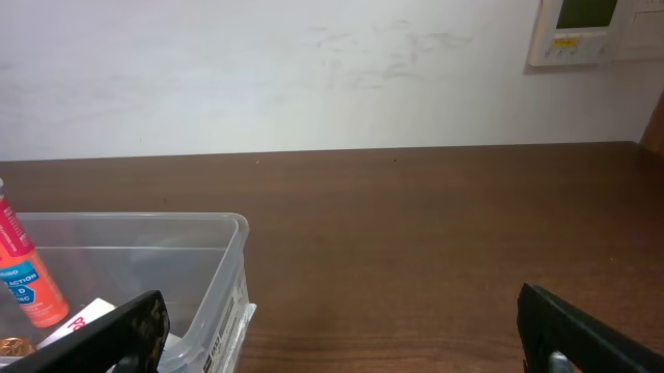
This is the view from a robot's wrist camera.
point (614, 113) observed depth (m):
0.587
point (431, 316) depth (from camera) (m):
0.300
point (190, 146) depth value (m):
0.631
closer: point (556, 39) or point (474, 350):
point (474, 350)
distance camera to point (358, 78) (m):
0.560
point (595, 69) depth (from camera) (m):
0.547
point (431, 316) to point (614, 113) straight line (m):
0.558
